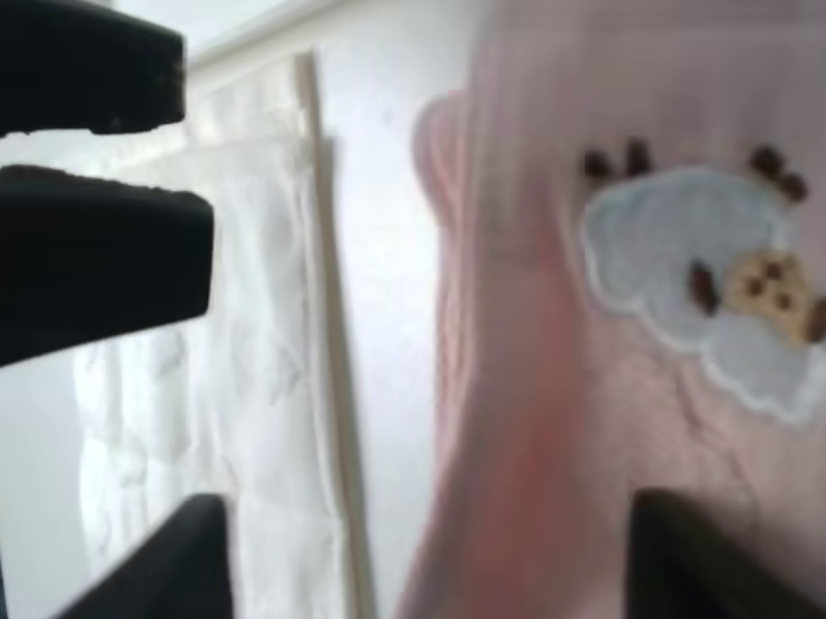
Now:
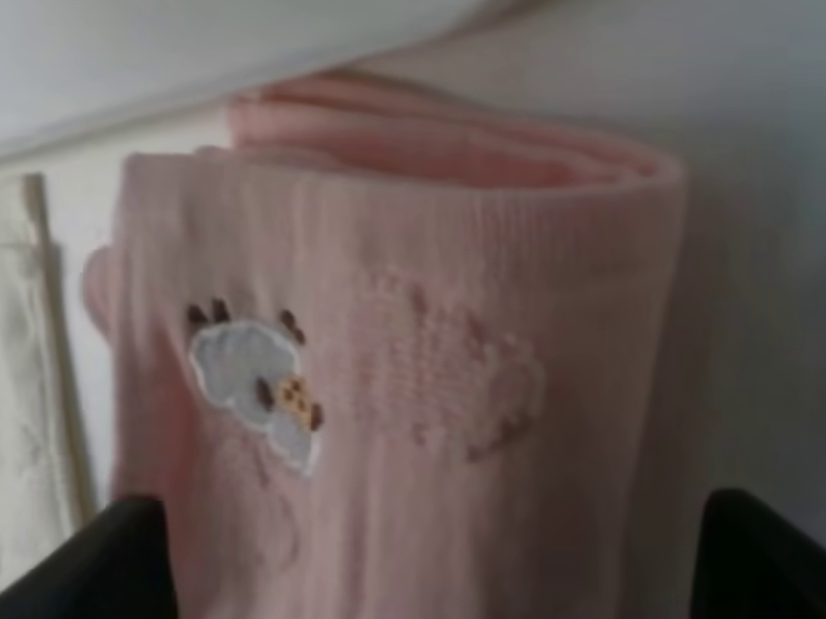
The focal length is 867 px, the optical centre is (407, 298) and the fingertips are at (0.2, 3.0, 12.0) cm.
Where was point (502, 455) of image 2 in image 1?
out of view
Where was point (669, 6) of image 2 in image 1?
out of view
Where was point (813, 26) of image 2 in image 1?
out of view
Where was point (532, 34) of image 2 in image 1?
out of view
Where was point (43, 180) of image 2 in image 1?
[316, 58]
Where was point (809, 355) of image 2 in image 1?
out of view
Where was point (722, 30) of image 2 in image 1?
out of view
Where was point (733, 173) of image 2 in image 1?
out of view
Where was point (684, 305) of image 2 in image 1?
out of view
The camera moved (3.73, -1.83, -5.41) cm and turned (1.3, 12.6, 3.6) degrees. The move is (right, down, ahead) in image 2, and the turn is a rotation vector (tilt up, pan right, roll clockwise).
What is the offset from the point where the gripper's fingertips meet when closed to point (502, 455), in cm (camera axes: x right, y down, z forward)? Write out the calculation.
In image 1: out of view, so can't triangulate
Depth ≈ 12.6 cm
Right of the camera = (x − centre x) × depth / focal length = (502 − 407) × 12.6 / 867 = 1.4 cm
Down from the camera = (y − centre y) × depth / focal length = (455 − 298) × 12.6 / 867 = 2.3 cm
From the fingertips = (right, down, depth) − fingertips = (1.4, 2.3, 12.6) − (0.2, 3.0, 12.0) = (1.2, -0.7, 0.6) cm
Between the fingers? maybe
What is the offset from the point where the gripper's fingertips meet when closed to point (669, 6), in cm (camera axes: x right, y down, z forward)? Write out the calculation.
In image 1: out of view, so can't triangulate
Depth ≈ 14.8 cm
Right of the camera = (x − centre x) × depth / focal length = (669 − 407) × 14.8 / 867 = 4.5 cm
Down from the camera = (y − centre y) × depth / focal length = (6 − 298) × 14.8 / 867 = -5.0 cm
From the fingertips = (right, down, depth) − fingertips = (4.5, -5.0, 14.8) − (0.2, 3.0, 12.0) = (4.3, -8.0, 2.8) cm
Between the fingers? no
